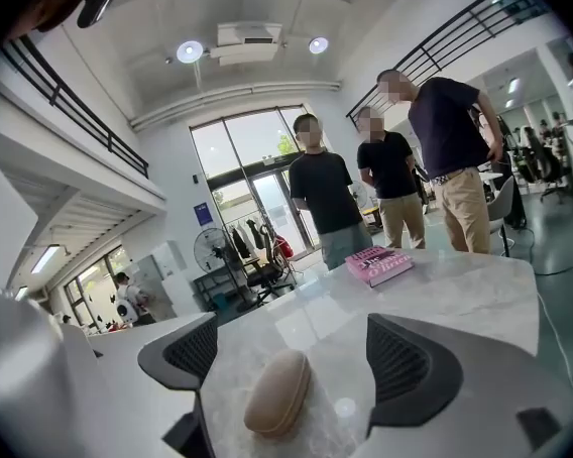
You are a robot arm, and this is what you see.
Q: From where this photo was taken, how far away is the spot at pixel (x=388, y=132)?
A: 1071 millimetres
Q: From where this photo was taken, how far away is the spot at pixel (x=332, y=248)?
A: 1007 millimetres
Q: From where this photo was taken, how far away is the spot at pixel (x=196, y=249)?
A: 2820 millimetres
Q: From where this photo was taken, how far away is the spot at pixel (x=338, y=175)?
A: 1034 millimetres
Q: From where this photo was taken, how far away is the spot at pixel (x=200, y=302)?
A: 2479 millimetres
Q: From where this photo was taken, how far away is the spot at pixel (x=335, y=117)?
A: 4208 millimetres
